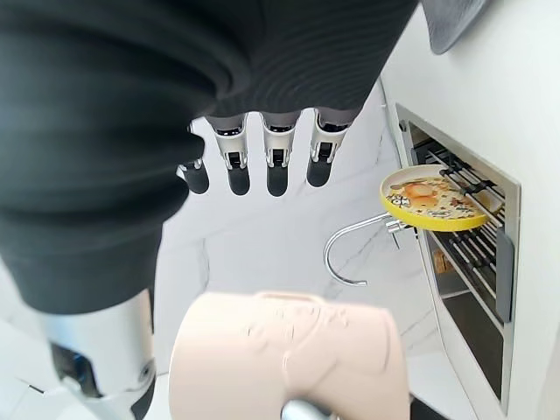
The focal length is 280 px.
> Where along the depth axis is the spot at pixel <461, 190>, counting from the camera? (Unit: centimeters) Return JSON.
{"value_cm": 43.4}
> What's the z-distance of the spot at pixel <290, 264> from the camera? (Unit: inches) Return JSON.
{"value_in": 32.3}
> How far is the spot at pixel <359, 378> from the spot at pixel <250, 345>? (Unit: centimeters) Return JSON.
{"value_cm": 3.7}
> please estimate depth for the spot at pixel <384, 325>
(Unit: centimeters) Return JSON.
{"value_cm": 9.9}
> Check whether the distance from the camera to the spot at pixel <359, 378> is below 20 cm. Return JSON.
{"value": true}
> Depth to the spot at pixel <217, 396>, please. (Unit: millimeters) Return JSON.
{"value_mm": 91}
